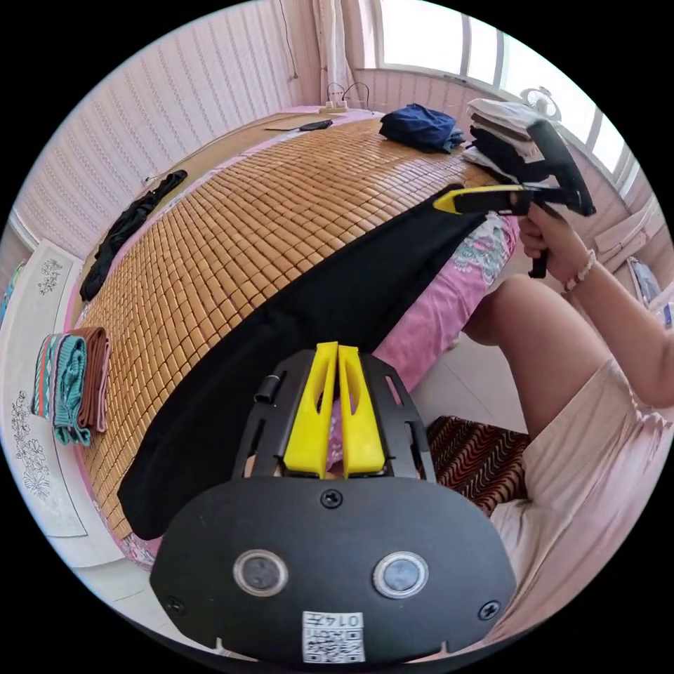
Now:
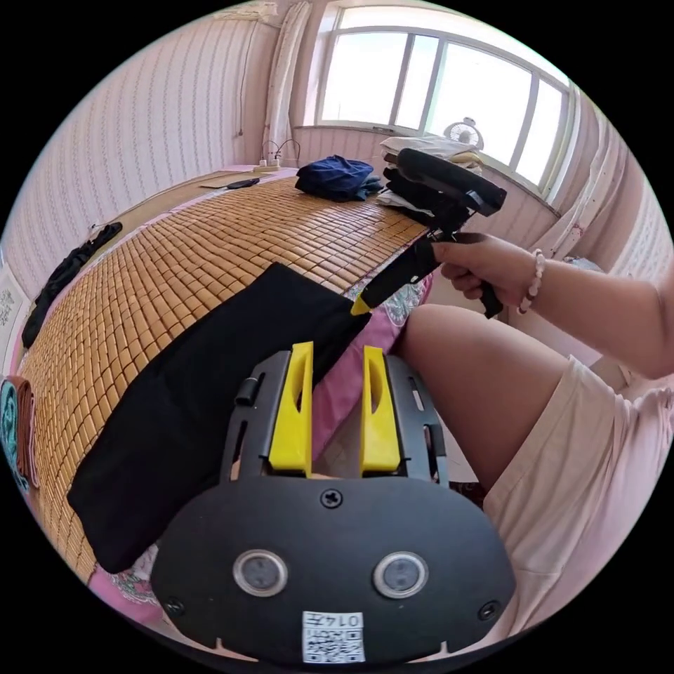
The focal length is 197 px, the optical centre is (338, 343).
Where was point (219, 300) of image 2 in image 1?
[342, 241]
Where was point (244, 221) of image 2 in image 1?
[338, 165]
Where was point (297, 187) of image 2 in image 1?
[381, 133]
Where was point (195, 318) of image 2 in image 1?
[322, 256]
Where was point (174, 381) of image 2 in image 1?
[316, 309]
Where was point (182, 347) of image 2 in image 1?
[319, 280]
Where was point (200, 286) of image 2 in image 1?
[316, 226]
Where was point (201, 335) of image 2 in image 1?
[336, 271]
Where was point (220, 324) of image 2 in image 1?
[352, 263]
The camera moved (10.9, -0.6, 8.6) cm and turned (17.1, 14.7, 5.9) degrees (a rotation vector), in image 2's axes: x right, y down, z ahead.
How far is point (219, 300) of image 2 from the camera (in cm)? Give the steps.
In image 1: (342, 241)
Lens distortion: too large to triangulate
Estimated depth ≈ 31.7 cm
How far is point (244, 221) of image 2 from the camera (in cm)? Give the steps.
In image 1: (338, 165)
Lens distortion: too large to triangulate
Estimated depth ≈ 52.0 cm
